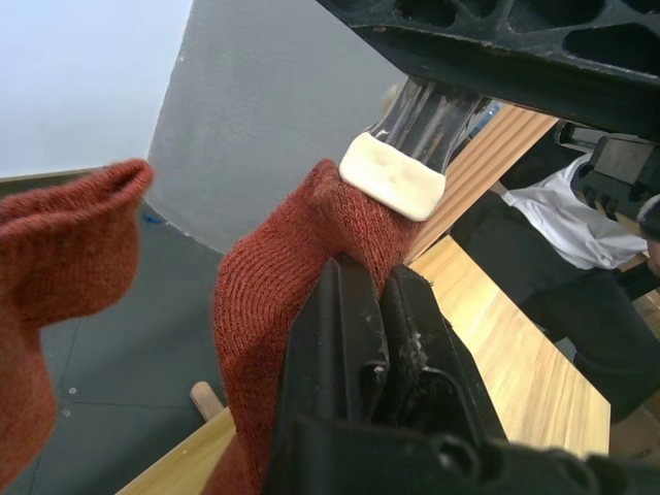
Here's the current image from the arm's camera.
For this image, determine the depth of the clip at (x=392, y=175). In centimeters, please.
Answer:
8.7cm
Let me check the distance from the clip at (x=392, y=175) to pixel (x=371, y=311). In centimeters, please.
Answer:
3.1cm
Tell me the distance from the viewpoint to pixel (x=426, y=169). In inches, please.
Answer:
3.4in
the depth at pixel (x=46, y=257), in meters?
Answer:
0.091m
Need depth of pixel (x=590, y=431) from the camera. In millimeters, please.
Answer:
415mm
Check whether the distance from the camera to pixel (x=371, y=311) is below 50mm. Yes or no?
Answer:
No
